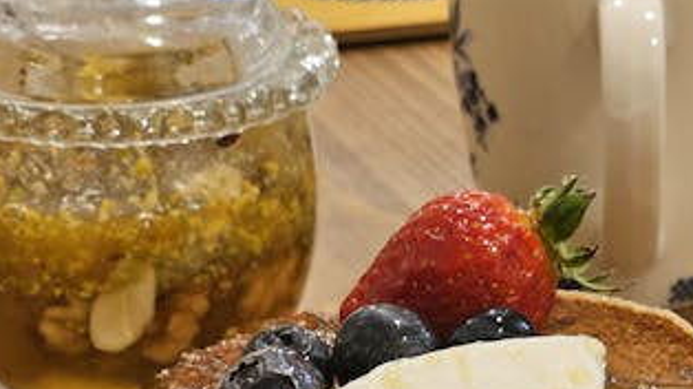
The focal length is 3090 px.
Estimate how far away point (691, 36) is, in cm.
70.1
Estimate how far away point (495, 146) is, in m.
0.74
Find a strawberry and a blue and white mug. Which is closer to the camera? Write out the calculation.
Strawberry: pixel (480, 257), depth ≈ 58.2 cm
Blue and white mug: pixel (627, 23), depth ≈ 68.1 cm
Comparison: 58.2 < 68.1
Closer: strawberry
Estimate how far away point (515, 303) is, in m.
0.58
